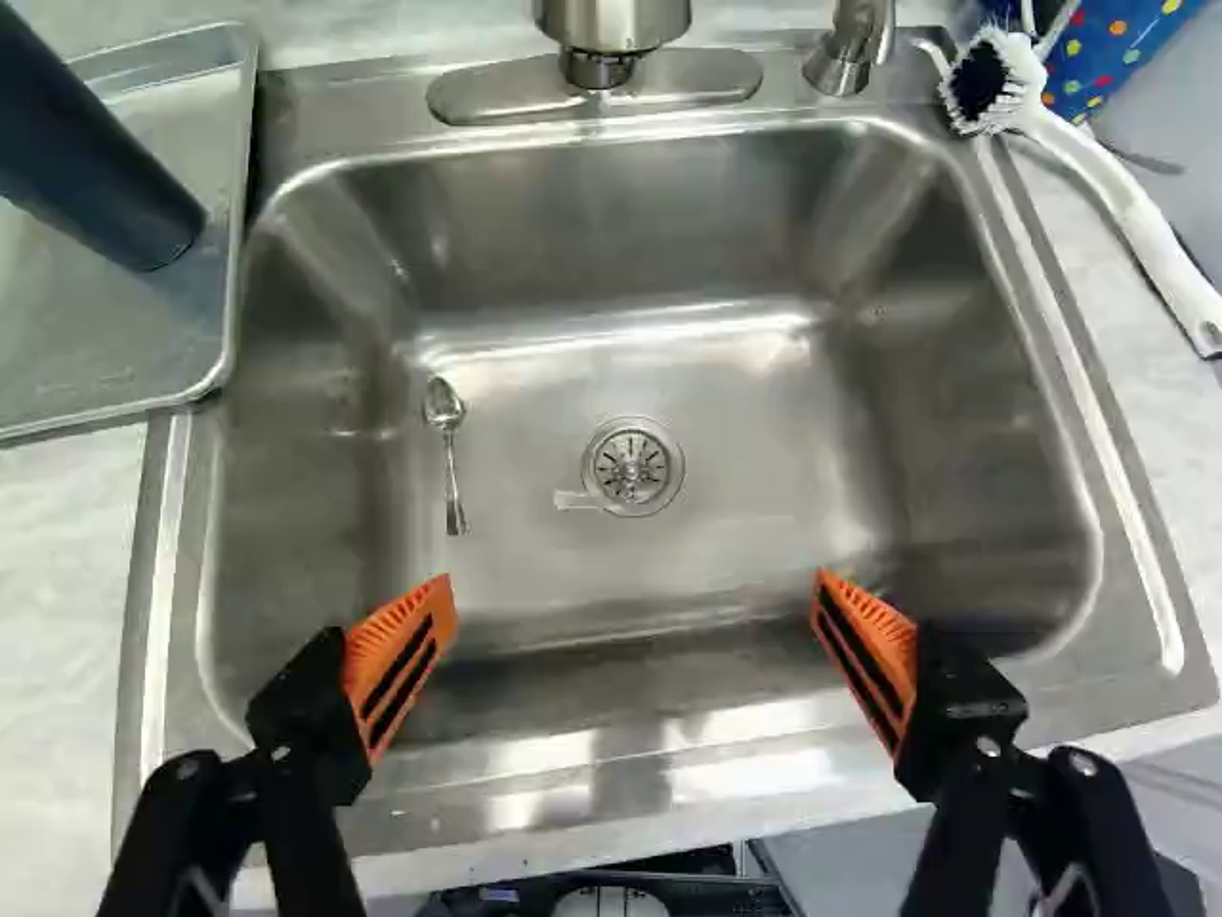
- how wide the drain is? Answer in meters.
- 0.111 m.
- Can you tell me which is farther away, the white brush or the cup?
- The white brush.
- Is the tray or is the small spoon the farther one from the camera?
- The small spoon.
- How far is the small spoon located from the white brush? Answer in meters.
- 0.599 m.
